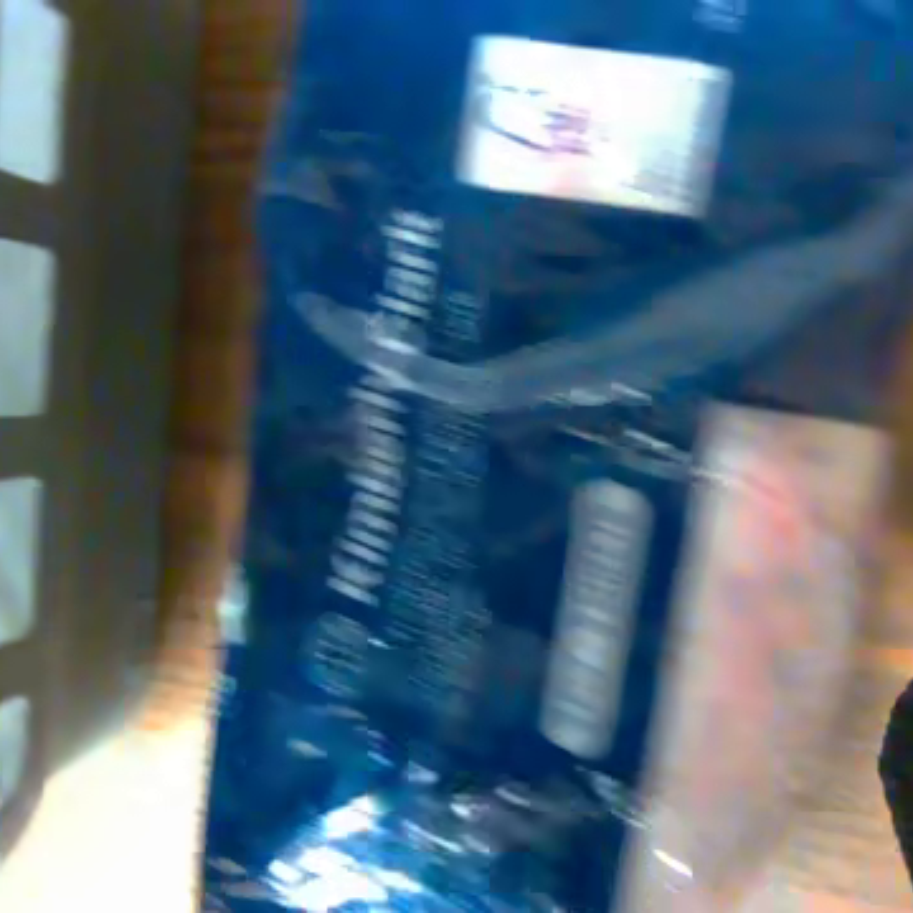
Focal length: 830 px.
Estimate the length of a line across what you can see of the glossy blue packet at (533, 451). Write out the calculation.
Physical span ~ 6.7 cm
Opposite edges: (253, 427), (882, 481)
Apparent span = sqrt((882 - 253)**2 + (481 - 427)**2) = 631 px
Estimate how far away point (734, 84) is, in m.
0.077
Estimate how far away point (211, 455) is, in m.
0.175
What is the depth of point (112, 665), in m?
0.165
